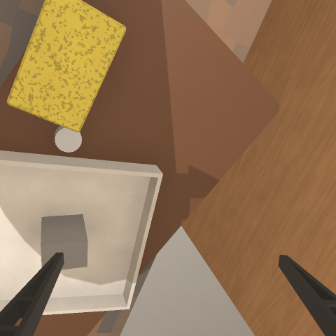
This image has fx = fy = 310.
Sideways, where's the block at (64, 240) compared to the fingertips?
3.7 inches to the left
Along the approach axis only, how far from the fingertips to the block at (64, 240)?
7.5 inches
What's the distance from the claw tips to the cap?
9.3 inches
